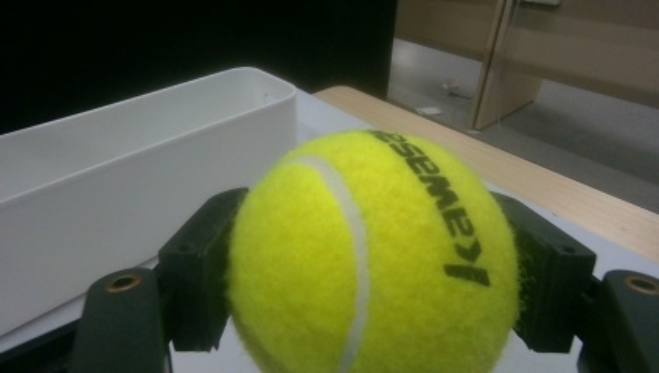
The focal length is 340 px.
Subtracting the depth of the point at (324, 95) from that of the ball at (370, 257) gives -50.9 cm.
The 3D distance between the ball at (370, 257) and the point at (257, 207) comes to 2.7 cm.
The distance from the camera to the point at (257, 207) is 7.0 cm.
